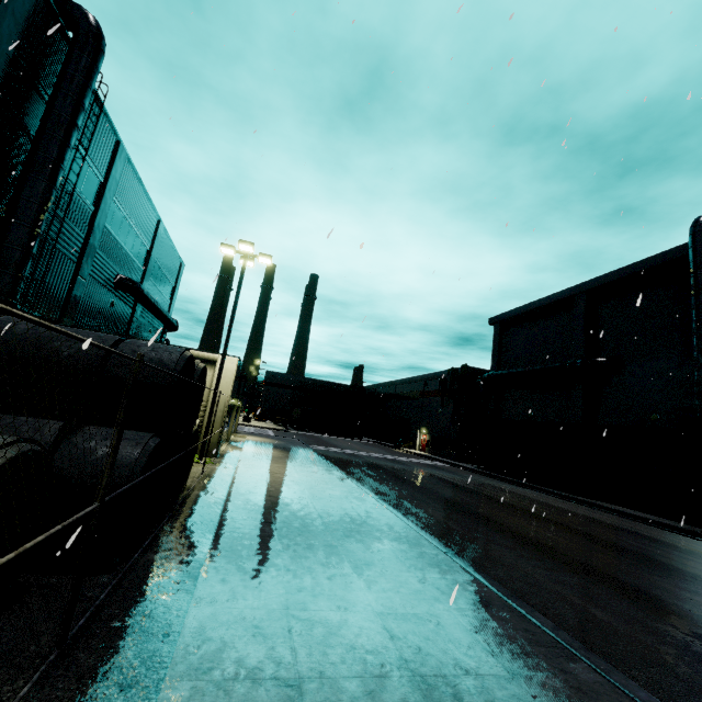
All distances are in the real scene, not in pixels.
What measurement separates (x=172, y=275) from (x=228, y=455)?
20461 millimetres

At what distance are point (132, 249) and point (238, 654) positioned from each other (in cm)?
2511

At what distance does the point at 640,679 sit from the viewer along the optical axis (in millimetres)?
4805

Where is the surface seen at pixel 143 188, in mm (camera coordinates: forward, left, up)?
(22125, 13102, 10267)

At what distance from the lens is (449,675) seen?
12.8 feet

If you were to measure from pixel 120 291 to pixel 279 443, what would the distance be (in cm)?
1551

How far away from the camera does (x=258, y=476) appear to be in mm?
13469

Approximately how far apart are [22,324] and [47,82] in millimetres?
12210

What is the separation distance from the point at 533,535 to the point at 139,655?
12156 mm

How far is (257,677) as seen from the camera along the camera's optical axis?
136 inches

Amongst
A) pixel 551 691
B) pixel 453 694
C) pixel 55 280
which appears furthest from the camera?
pixel 55 280

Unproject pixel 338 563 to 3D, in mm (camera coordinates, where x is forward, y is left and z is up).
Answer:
(6480, 233, -3919)

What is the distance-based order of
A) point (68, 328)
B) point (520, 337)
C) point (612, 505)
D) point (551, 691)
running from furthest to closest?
point (520, 337) > point (612, 505) > point (68, 328) > point (551, 691)

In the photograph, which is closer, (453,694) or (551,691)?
(453,694)

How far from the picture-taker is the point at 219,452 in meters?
19.0

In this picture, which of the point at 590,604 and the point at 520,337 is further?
the point at 520,337

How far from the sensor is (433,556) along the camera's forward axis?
761 cm

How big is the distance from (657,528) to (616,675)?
18.1m

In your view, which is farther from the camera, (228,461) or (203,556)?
(228,461)

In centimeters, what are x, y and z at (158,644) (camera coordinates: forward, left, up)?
(394, 216, -329)

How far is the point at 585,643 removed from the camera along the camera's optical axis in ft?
18.1

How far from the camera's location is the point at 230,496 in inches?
394

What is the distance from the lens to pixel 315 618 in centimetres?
461
